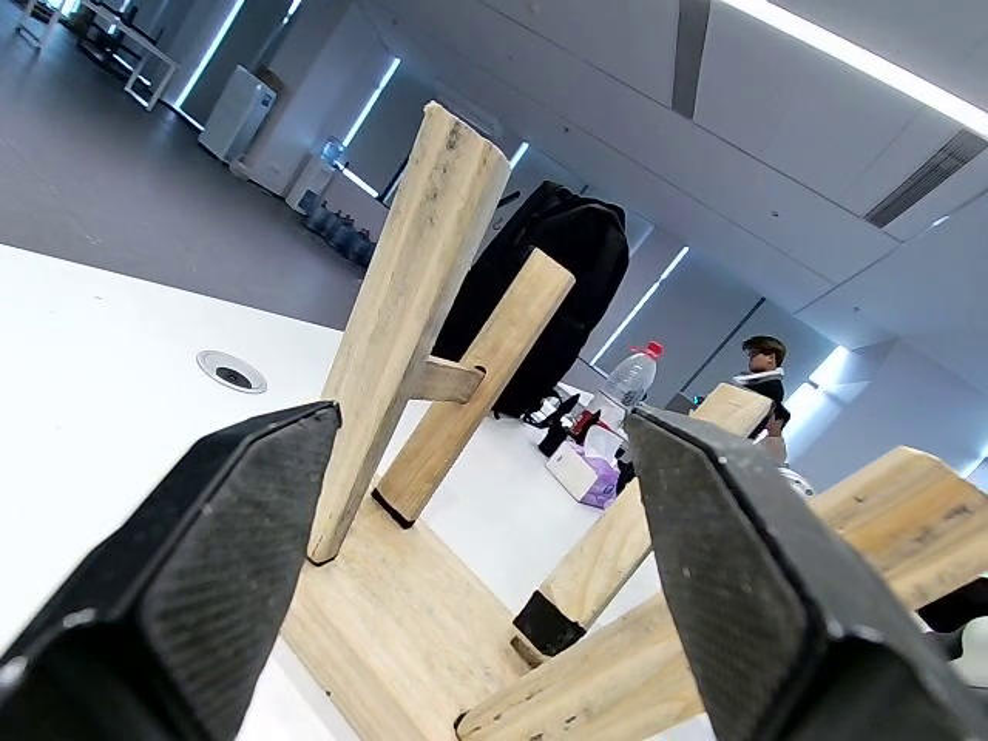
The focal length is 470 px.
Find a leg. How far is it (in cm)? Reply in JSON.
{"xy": [454, 181], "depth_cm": 17.6}
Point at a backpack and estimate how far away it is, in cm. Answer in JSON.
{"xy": [578, 230], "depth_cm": 79.5}
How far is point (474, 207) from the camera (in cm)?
17.9
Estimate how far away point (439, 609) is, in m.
0.282
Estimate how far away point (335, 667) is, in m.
0.217
